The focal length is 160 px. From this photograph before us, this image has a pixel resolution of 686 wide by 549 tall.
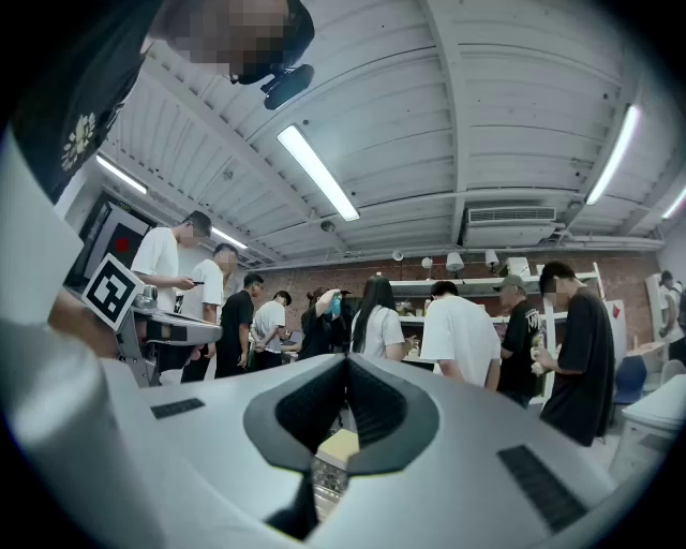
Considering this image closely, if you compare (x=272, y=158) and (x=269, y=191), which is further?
(x=269, y=191)

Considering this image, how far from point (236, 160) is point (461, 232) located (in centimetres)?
318.6

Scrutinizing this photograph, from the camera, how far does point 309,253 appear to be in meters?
3.634

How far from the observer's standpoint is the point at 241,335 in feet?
4.453

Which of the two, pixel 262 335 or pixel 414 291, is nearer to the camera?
pixel 262 335

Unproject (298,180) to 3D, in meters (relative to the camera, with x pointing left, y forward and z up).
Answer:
(0.596, 1.782, 1.154)

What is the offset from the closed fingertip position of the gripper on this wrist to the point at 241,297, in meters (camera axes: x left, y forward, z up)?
(1.046, 1.334, -0.181)

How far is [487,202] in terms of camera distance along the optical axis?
1536mm

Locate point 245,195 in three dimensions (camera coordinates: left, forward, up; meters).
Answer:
(1.514, 2.051, 1.181)

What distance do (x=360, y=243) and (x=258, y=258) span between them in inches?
109.73

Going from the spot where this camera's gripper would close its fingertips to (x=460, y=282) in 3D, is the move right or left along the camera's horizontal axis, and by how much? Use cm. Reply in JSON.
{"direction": "right", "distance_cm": 119.7}

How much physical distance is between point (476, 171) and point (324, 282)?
2877mm

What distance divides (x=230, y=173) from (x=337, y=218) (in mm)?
1640

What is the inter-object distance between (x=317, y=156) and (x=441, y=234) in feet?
7.147

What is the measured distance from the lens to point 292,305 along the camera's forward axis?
3269mm

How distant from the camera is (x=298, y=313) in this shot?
3109mm

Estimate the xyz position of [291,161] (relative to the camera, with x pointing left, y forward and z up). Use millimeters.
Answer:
(620, 1525, 1254)

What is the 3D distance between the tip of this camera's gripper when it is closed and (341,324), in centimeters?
220.9

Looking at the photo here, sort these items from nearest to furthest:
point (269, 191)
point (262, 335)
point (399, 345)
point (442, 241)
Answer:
point (399, 345) < point (262, 335) < point (269, 191) < point (442, 241)

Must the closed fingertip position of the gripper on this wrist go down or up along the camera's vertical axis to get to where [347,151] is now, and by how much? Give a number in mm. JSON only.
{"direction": "up", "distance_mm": 1281}

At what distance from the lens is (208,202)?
2.178 metres

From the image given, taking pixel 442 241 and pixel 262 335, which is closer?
pixel 262 335

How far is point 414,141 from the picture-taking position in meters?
1.168

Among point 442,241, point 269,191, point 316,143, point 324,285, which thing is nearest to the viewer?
point 316,143

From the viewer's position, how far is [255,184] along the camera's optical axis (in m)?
1.862

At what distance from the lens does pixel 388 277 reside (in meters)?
2.577

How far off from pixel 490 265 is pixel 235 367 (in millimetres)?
2904
